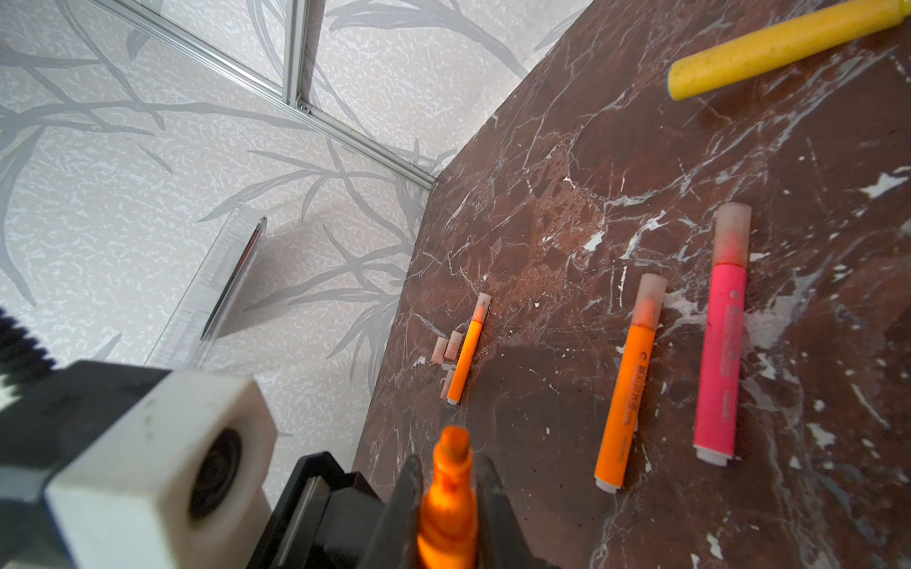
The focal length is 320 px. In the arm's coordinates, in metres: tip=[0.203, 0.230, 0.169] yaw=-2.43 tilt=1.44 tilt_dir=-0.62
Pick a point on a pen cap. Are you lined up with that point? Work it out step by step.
Pen cap: pixel (732, 224)
Where the gripper would land if lowered vertically: (440, 470)
Error right in the image ~ 0.086 m
Error up in the image ~ 0.121 m
Image right, in the arm's axes = (cos(yaw), sin(yaw)) = (cos(-2.43), sin(-2.43)) = (-0.757, -0.653)
Image up, in the arm's axes = (-sin(yaw), cos(yaw)) = (0.653, -0.757)
Move = error right * image right + error up * image up = 0.086 * (-0.757, -0.653) + 0.121 * (0.653, -0.757) = (0.014, -0.148) m
Target = tip + move = (0.203, 0.230) + (0.014, -0.148) = (0.217, 0.082) m
Length of the move = sqrt(0.014**2 + (-0.148)**2) = 0.149 m
Lined up (within 0.02 m)? 0.149 >= 0.02, so no
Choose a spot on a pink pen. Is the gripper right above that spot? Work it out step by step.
Pink pen: pixel (716, 411)
Where the gripper would land if lowered vertically: (440, 470)
Error right in the image ~ 0.026 m
Error up in the image ~ 0.042 m
Image right, in the arm's axes = (cos(yaw), sin(yaw)) = (cos(-2.43), sin(-2.43)) = (-0.757, -0.653)
Image up, in the arm's axes = (-sin(yaw), cos(yaw)) = (0.653, -0.757)
Move = error right * image right + error up * image up = 0.026 * (-0.757, -0.653) + 0.042 * (0.653, -0.757) = (0.008, -0.049) m
Target = tip + move = (0.203, 0.230) + (0.008, -0.049) = (0.211, 0.181) m
Length of the move = sqrt(0.008**2 + (-0.049)**2) = 0.050 m
Lined up (within 0.02 m)? 0.050 >= 0.02, so no
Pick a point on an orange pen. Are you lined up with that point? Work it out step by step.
Orange pen: pixel (650, 299)
Where the gripper would land if lowered vertically: (440, 470)
Error right in the image ~ 0.028 m
Error up in the image ~ 0.116 m
Image right, in the arm's axes = (cos(yaw), sin(yaw)) = (cos(-2.43), sin(-2.43)) = (-0.757, -0.653)
Image up, in the arm's axes = (-sin(yaw), cos(yaw)) = (0.653, -0.757)
Move = error right * image right + error up * image up = 0.028 * (-0.757, -0.653) + 0.116 * (0.653, -0.757) = (0.055, -0.106) m
Target = tip + move = (0.203, 0.230) + (0.055, -0.106) = (0.258, 0.124) m
Length of the move = sqrt(0.055**2 + (-0.106)**2) = 0.119 m
Lined up (within 0.02 m)? 0.119 >= 0.02, so no
